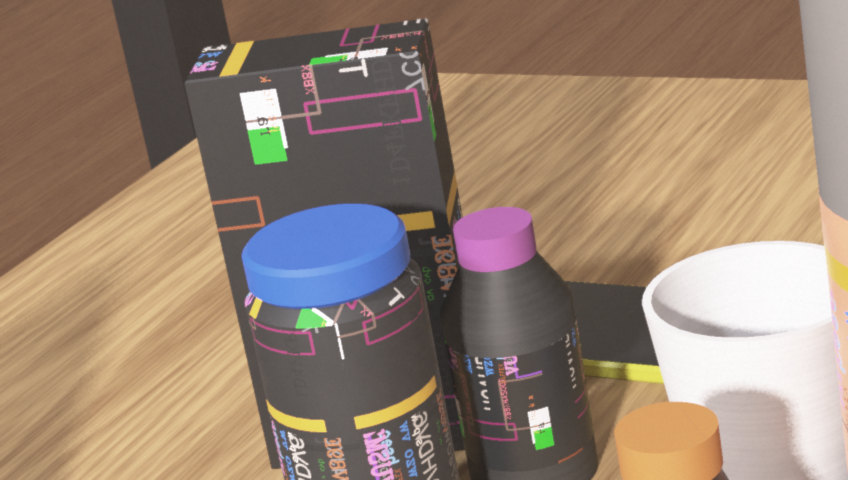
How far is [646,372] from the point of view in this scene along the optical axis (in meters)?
0.905

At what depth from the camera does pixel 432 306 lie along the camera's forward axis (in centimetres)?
85.6

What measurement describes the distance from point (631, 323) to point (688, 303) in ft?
0.546

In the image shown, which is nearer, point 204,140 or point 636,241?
point 204,140

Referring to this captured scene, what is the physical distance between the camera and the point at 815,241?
1007 mm

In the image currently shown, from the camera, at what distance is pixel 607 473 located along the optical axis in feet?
2.777

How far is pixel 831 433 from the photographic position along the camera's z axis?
736 millimetres

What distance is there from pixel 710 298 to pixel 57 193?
246.9 cm

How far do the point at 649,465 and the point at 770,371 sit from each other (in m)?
0.117

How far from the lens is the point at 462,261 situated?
81.4cm

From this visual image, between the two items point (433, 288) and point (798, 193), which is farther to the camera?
point (798, 193)

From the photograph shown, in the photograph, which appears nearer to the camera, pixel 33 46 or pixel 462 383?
pixel 462 383

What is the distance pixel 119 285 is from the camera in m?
1.098

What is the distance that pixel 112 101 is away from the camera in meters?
3.511

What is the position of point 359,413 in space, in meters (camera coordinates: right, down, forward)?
(-0.022, 0.060, 0.755)

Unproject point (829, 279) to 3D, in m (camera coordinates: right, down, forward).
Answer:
(0.128, 0.012, 0.681)

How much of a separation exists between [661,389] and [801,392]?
0.181m
